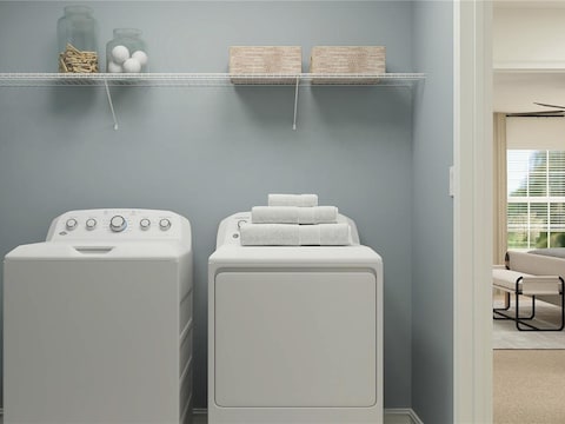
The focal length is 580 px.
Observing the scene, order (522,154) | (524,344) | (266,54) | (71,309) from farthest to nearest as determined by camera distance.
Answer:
(522,154) → (524,344) → (266,54) → (71,309)

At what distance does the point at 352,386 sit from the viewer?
191cm

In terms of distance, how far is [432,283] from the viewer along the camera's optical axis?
7.72 feet

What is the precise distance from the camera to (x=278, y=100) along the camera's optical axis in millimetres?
2682

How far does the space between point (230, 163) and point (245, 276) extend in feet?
2.95

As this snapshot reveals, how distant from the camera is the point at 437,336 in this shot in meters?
2.28

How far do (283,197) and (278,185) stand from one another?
11.3 inches

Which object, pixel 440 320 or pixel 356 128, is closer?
pixel 440 320

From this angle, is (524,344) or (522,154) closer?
(524,344)

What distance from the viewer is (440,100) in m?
2.24

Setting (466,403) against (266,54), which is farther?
(266,54)

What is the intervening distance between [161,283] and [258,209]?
1.79ft

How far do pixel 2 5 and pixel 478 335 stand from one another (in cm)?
248

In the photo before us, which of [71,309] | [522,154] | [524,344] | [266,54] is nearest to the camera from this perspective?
[71,309]

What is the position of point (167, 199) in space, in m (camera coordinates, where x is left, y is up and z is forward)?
(0.53, 0.06, 2.67)

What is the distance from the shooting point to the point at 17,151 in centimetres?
263

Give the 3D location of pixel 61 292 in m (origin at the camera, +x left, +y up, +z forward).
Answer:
(0.74, -0.27, 1.90)

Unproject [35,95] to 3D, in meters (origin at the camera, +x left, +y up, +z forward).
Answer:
(1.14, 0.54, 2.63)

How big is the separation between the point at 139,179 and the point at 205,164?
31cm

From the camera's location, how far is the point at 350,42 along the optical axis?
8.92 ft

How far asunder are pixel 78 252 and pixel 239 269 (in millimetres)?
570

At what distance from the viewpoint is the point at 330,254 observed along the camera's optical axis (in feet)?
6.40

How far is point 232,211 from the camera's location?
106 inches
